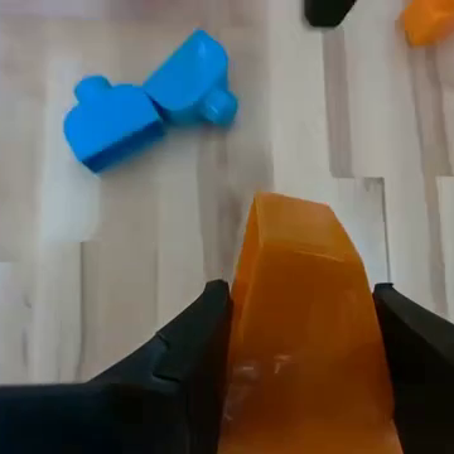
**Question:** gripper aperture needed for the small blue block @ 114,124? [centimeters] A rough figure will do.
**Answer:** 6

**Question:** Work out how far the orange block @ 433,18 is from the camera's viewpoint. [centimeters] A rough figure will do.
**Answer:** 31

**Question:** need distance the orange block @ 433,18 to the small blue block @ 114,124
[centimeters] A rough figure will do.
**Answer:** 25

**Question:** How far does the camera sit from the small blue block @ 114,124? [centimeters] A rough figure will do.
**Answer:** 28

